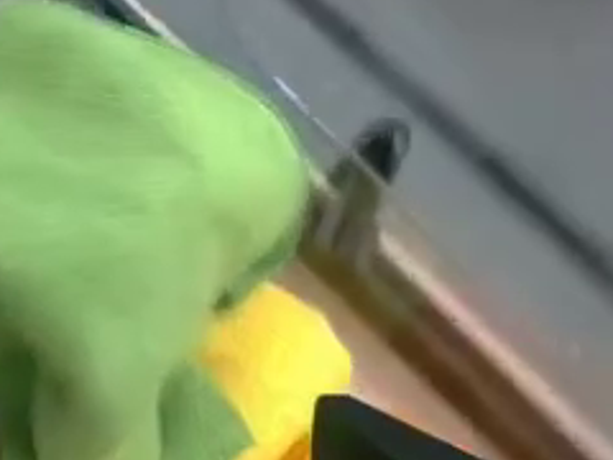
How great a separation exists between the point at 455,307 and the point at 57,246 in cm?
23.1

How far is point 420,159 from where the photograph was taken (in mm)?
1679

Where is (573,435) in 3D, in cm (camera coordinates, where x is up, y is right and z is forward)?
(-8.3, 10.3, 36.1)

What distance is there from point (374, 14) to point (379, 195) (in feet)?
5.035

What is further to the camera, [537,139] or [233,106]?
[537,139]

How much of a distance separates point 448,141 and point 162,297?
159.3 centimetres

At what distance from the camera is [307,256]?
0.360 meters

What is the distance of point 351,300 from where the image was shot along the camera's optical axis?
1.188ft

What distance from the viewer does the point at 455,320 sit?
14.31 inches

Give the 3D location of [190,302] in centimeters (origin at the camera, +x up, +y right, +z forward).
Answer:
(-1.6, -2.6, 18.7)

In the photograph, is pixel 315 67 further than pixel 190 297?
Yes

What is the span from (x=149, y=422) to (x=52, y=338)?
3.2 cm

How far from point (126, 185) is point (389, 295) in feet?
0.644

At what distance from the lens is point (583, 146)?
6.223ft

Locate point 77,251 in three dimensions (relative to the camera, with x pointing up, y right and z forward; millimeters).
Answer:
(-4, -47, 166)

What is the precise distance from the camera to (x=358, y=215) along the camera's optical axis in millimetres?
353

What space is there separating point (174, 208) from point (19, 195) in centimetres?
3.4

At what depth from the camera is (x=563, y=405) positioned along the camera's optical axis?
1.197ft

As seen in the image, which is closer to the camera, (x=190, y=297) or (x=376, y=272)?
(x=190, y=297)

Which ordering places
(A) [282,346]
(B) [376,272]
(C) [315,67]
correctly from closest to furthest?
(A) [282,346], (B) [376,272], (C) [315,67]

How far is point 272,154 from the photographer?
0.707 feet

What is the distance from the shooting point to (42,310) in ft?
0.524

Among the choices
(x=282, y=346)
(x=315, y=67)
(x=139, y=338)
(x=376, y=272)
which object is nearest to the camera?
(x=139, y=338)
